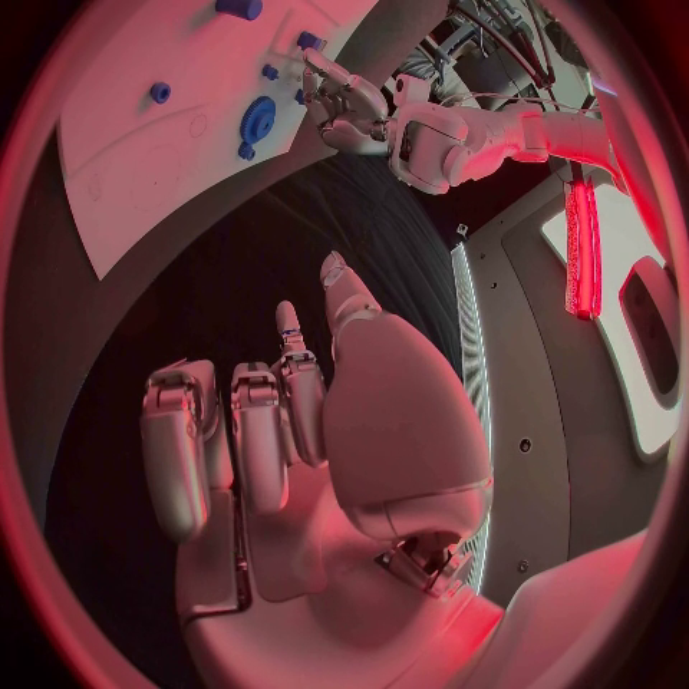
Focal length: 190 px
point (x=478, y=197)-point (x=188, y=164) closer to camera:
point (x=188, y=164)
range to point (x=495, y=402):
121 centimetres
point (x=205, y=152) distance to camera:
16 centimetres
